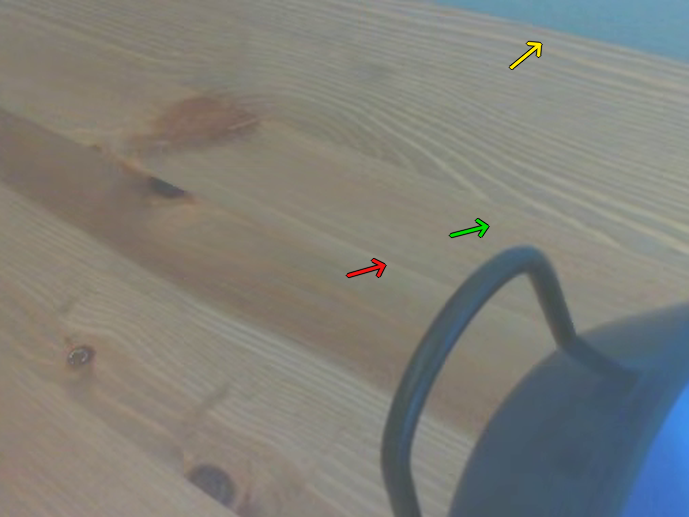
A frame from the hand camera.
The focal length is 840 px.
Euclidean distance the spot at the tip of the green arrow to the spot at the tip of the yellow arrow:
9.0 cm.
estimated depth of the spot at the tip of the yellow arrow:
33.9 cm.
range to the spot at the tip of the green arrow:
29.7 cm.
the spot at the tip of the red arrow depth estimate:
30.0 cm.
